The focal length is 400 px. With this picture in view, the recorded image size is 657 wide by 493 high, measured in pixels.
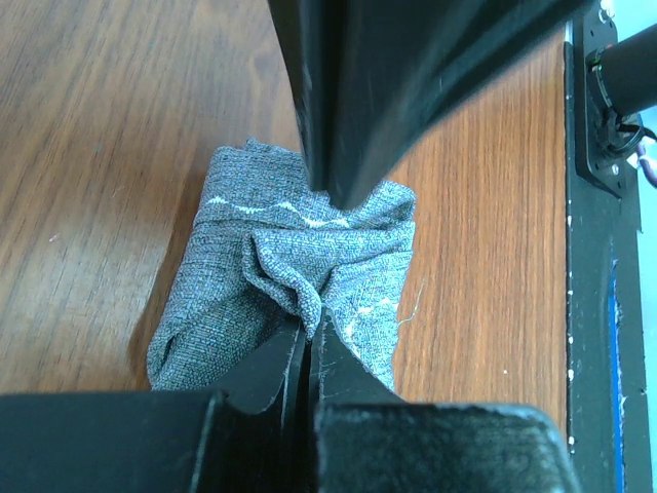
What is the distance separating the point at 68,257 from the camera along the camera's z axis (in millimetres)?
120

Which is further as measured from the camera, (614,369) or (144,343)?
(614,369)

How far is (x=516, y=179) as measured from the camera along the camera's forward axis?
27.5 centimetres

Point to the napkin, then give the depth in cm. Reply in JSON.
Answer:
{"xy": [268, 267], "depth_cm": 11.8}

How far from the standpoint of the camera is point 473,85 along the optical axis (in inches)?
3.06

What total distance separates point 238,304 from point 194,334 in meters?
0.01

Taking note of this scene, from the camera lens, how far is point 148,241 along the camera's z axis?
0.13m

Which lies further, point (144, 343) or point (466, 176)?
point (466, 176)

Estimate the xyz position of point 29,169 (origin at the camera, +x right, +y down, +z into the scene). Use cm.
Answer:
(-9.1, -2.4, 11.8)

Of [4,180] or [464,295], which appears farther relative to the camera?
[464,295]

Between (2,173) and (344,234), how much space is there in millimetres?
104

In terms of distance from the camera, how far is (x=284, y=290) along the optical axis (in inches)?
4.66

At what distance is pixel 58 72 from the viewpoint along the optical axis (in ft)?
0.41

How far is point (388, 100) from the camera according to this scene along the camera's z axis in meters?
0.07

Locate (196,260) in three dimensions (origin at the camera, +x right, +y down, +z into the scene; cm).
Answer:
(-4.3, 0.3, 12.5)

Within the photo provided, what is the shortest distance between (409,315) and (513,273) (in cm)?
9.9

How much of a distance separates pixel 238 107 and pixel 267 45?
3.6cm

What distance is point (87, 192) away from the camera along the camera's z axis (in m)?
0.13
